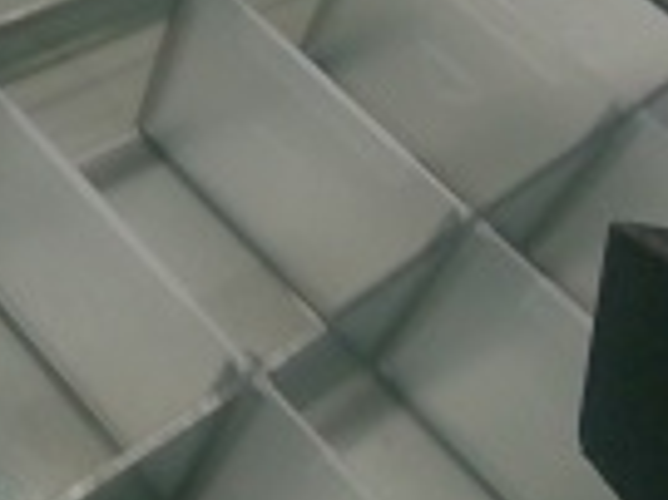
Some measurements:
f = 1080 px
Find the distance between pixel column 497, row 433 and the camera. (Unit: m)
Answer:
0.182 metres
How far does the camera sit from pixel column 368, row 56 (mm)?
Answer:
230 millimetres
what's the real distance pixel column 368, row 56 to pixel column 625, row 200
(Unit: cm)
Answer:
6.0 centimetres
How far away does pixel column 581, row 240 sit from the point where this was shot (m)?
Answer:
0.215 metres
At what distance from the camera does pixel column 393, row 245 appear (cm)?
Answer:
17.8 centimetres
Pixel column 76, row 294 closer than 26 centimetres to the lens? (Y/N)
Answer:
Y
